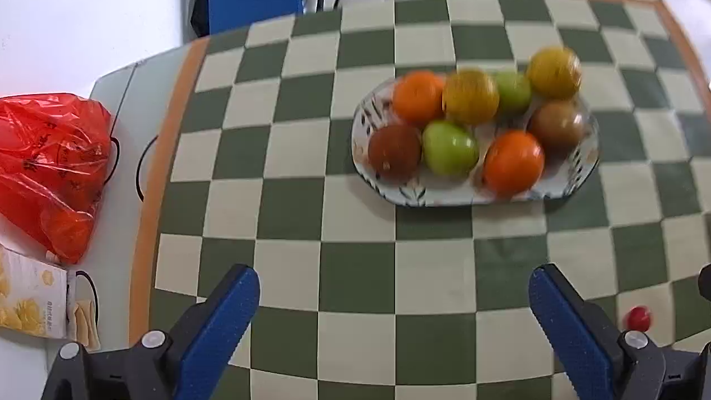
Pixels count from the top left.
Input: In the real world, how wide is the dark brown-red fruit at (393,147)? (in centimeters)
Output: 5.1 centimeters
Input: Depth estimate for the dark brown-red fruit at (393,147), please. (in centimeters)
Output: 32.1 centimeters
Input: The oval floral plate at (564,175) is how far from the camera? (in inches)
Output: 13.1 inches
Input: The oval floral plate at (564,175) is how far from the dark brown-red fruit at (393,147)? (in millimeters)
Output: 185 millimeters
